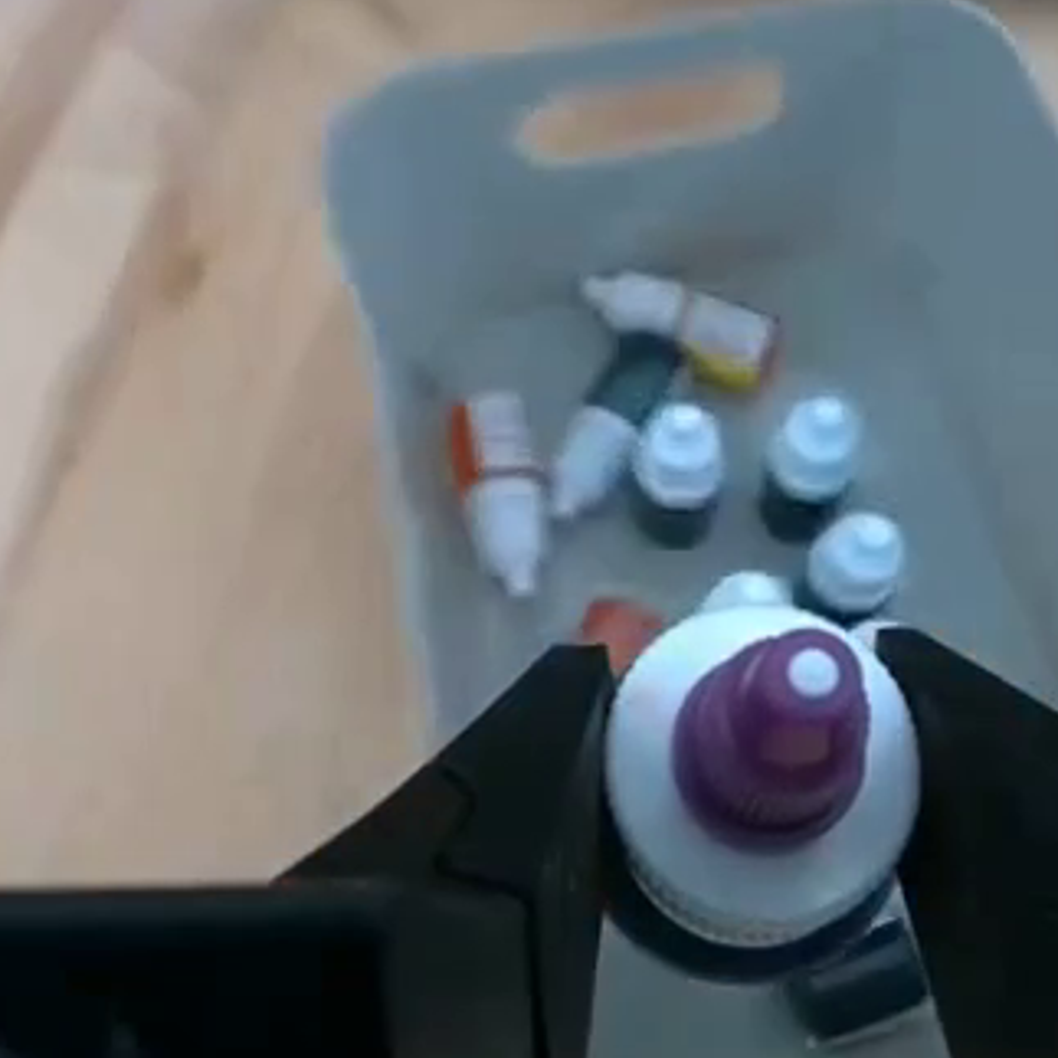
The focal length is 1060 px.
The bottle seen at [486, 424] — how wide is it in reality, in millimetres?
18
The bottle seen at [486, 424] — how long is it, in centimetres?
4.8
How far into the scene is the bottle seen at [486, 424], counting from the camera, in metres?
0.244
